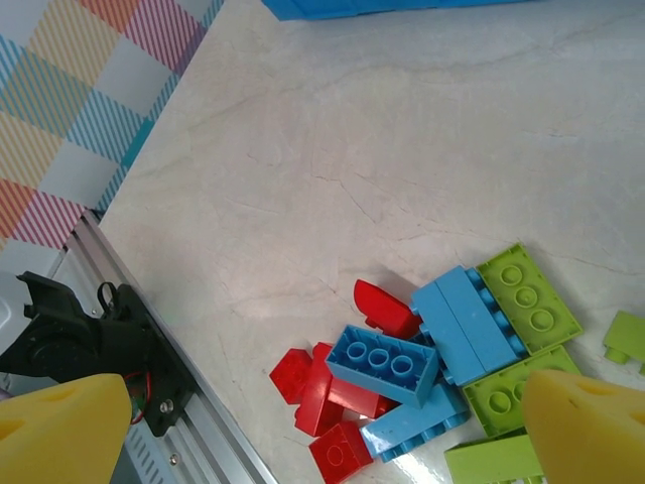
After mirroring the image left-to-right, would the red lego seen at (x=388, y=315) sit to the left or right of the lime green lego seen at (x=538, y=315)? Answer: right
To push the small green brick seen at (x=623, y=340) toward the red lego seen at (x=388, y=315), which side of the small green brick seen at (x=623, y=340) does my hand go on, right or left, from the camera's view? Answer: right
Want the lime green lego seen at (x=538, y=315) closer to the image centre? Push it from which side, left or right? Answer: right
